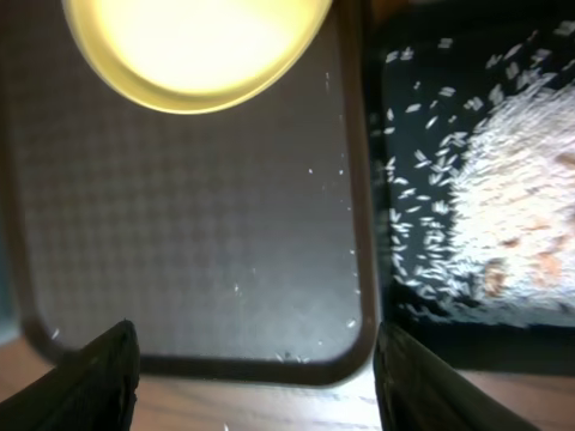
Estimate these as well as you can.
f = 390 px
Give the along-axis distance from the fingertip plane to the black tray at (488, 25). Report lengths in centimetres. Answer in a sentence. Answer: The along-axis distance from the fingertips to the black tray at (488, 25) works out to 16.1 centimetres.
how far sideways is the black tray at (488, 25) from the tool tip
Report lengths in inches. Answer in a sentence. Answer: The lateral move that lines the hand up with the black tray at (488, 25) is 5.0 inches to the right.
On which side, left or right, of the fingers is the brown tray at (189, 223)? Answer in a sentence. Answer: Relative to the gripper, the brown tray at (189, 223) is on the left.
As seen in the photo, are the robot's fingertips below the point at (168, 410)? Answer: No.
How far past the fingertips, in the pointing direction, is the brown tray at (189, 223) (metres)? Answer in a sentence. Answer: The approach depth from the fingertips to the brown tray at (189, 223) is about 0.181 metres.
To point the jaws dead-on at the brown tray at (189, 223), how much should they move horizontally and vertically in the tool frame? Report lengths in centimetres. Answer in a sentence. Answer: The alignment correction needed for the brown tray at (189, 223) in the gripper's own frame is 4.6 centimetres to the left and 5.2 centimetres down.
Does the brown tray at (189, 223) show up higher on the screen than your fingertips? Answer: Yes.
